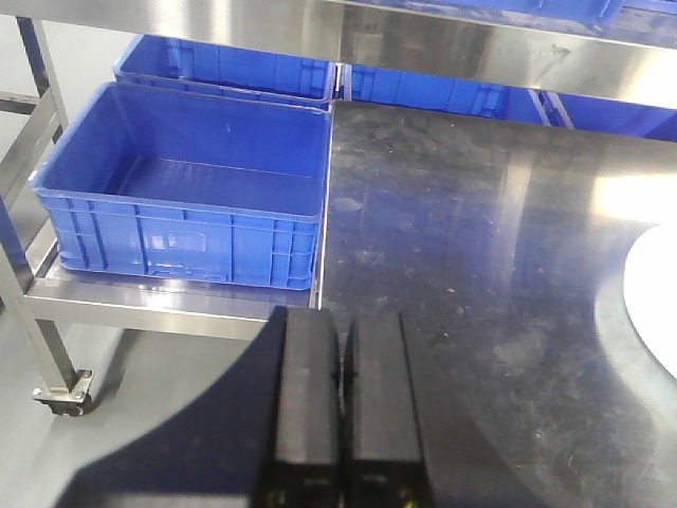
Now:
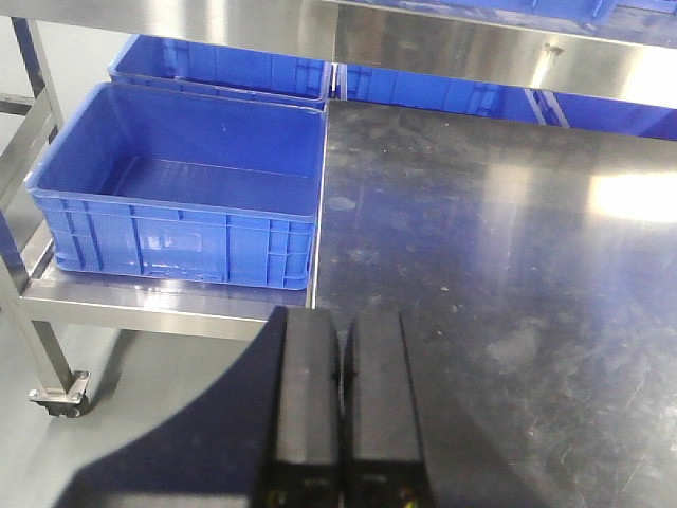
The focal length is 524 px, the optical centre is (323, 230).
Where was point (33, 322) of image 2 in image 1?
[37, 321]
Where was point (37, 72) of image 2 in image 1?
[42, 71]
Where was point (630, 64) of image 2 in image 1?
[637, 65]
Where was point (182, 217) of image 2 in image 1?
[186, 217]
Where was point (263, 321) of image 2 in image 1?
[265, 320]
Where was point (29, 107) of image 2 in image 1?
[33, 106]
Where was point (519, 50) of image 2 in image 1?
[526, 50]
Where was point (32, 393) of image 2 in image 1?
[35, 391]
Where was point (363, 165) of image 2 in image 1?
[368, 166]
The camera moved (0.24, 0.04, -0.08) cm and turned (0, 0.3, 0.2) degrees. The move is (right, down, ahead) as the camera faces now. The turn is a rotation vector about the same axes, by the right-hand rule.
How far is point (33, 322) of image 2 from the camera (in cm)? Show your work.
Same point in image 1: (37, 321)
Lens distortion: small
Without the rotation = (37, 321) rotated by (0, -0.3, -0.2) degrees = (34, 322)
Parallax in x = 34 - 33 = 1 px, too small to triangulate
Depth ~ 84.6 cm
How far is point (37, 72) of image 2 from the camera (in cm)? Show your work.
Same point in image 1: (42, 71)
Lens distortion: small
Without the rotation = (42, 71) rotated by (0, -0.3, -0.2) degrees = (38, 72)
Parallax in x = 38 - 37 = 1 px, too small to triangulate
Depth ~ 140.7 cm
